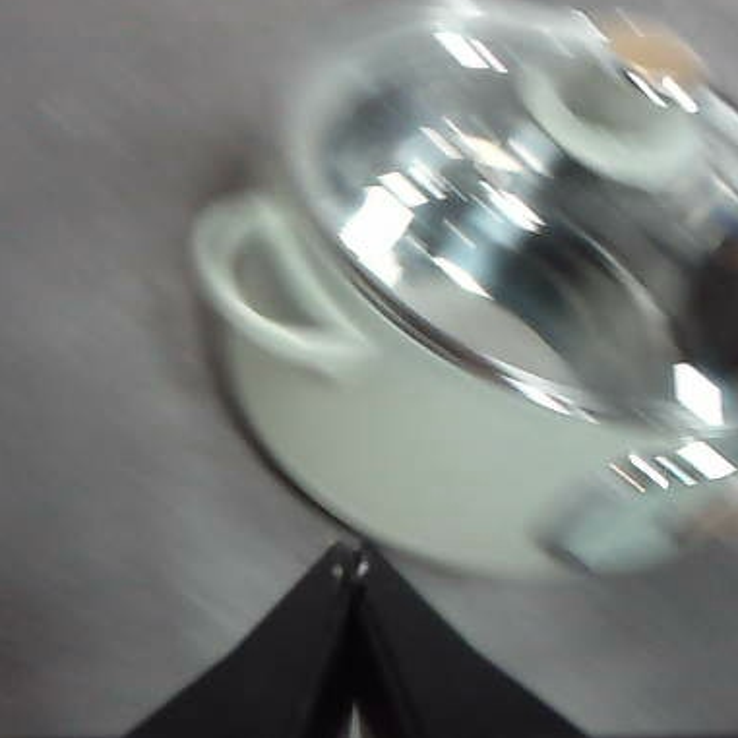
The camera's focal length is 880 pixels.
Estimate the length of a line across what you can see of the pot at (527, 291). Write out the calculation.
Actual size: about 21.3 cm
Edges: (360, 532), (702, 66)
Size in the image = sqrt((702 - 360)^2 + (532 - 66)^2) = 578 px
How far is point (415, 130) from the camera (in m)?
0.40
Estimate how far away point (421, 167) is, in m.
0.41
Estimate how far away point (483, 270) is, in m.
0.49
